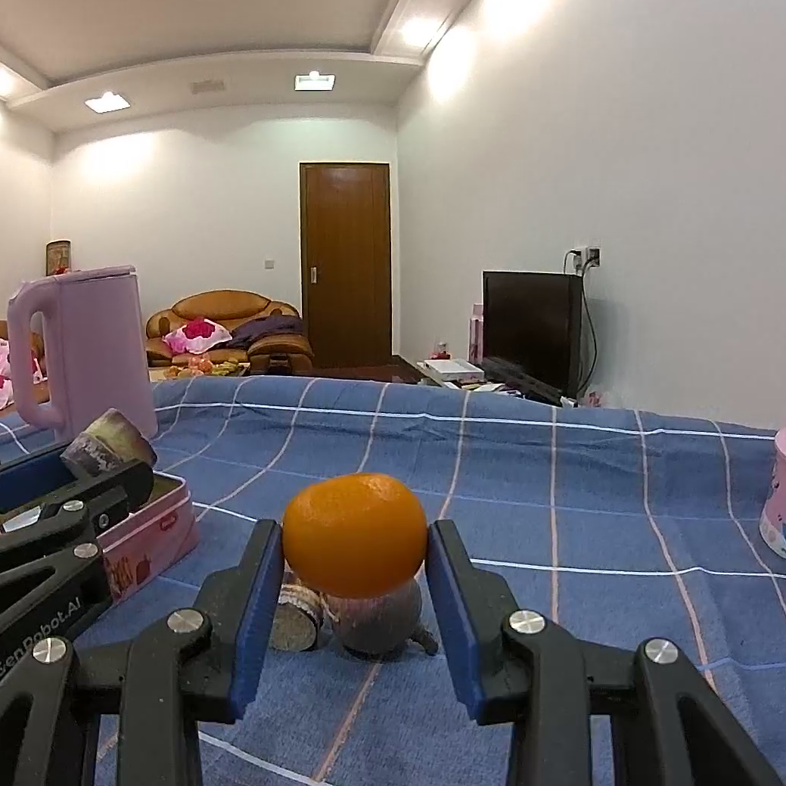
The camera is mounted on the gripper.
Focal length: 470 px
the orange at (352, 531) - width = 3.7 centimetres
closer one (the tall pink kettle at (95, 357), the pink tin at (154, 538)) = the pink tin
